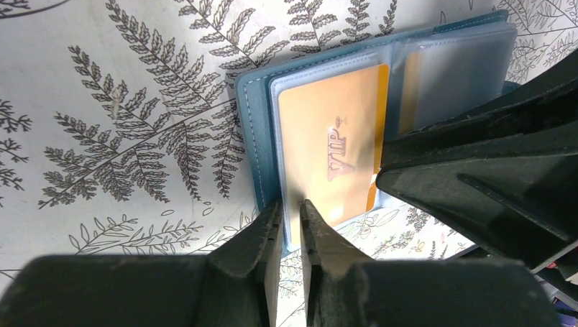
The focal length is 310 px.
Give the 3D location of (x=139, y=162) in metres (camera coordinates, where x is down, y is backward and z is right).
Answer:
(0.000, -0.113, -0.054)

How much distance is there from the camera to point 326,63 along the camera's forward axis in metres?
0.120

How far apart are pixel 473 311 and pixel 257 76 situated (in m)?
0.101

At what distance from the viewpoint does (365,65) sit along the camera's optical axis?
0.422ft

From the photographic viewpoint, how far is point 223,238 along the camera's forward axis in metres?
0.147

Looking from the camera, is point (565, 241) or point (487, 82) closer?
point (565, 241)

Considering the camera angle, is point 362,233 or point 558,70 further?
point 362,233

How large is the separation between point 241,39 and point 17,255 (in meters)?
0.108

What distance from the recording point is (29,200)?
10.1 centimetres

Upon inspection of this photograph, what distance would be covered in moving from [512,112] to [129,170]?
0.160 metres

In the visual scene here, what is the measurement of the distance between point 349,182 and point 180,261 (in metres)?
0.128

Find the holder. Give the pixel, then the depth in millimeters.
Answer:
[251, 127], 122 millimeters

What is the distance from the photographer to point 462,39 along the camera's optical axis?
135 millimetres

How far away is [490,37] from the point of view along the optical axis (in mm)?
138

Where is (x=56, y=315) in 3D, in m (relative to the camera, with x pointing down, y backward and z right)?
(0.015, -0.030, -0.023)

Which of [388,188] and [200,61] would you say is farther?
[388,188]

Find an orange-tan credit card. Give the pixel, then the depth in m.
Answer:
[326,134], 0.134 m

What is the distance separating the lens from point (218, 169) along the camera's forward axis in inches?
5.10

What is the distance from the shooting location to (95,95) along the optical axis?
9.7 centimetres
